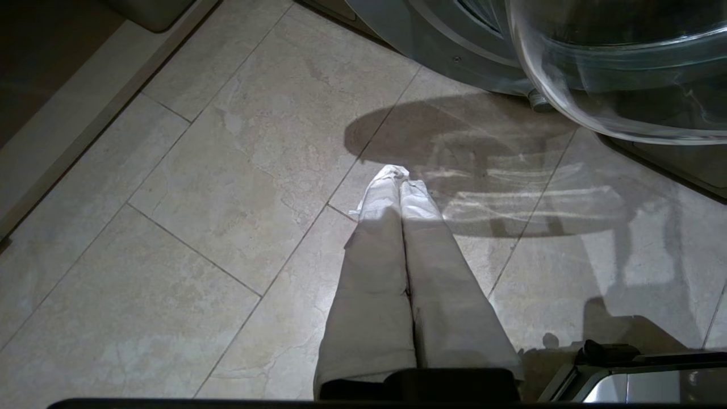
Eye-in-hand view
Depth to point (x=72, y=111), please. Looking through the camera, point (x=72, y=111) is about 77.7 centimetres away.
depth of point (x=477, y=190) The z-distance from the camera to point (x=477, y=190) is 71.8 centimetres.
Point (x=72, y=111) from point (x=19, y=349), distance? The vector from point (x=72, y=111) to point (x=19, y=349) has a length of 47.6 centimetres.
What distance separates point (x=352, y=128) from point (x=477, y=190)? Straight-line distance, point (x=352, y=128) to point (x=477, y=190): 27.9 centimetres.
